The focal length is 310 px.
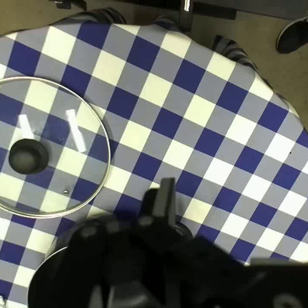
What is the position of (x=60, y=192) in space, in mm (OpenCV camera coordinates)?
(-162, 68, 586)

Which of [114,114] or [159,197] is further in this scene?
[114,114]

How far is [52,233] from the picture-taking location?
24.25 inches

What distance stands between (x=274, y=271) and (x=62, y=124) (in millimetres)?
499

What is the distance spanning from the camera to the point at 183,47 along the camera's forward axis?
1.623ft

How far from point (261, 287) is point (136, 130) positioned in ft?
1.558

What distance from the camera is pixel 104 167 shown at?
56.5cm

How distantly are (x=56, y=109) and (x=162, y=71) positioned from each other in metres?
0.182

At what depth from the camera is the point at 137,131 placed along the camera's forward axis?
0.541m

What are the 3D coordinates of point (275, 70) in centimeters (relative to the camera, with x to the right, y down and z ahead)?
(47.8, -33.1, 118.9)

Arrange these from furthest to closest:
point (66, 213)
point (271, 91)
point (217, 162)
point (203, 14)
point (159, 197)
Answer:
point (203, 14) > point (66, 213) > point (217, 162) > point (271, 91) > point (159, 197)

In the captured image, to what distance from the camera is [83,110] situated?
1.759 feet

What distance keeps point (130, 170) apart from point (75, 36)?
0.754ft

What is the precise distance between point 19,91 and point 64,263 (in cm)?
49.2

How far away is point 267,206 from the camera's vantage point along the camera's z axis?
1.871 feet

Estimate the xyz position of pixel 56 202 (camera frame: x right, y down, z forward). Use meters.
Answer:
(-0.170, 0.088, 0.593)

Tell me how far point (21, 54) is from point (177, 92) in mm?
244

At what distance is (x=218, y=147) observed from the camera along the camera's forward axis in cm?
54.1

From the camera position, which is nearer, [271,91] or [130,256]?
[130,256]

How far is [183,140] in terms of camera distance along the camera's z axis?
54.0 cm

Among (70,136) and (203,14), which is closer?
(70,136)

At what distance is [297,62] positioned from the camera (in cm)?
117.1

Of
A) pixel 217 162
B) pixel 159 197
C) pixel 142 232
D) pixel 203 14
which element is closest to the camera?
pixel 142 232
